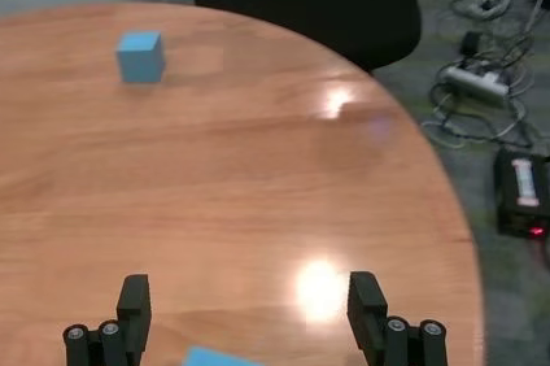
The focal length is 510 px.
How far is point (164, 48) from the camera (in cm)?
45.3
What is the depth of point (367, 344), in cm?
15.1
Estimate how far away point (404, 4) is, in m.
1.200
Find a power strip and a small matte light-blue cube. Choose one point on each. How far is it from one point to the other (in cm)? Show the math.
Power strip: at (487, 86), depth: about 153.4 cm
Small matte light-blue cube: at (140, 59), depth: about 39.6 cm
Offset in the image plane: about 88.6 cm
Depth offset = 153.4 - 39.6 = 113.8 cm
Distance = sqrt(offset in the image plane^2 + depth offset^2) = sqrt(88.6^2 + 113.8^2) = 144.2 cm
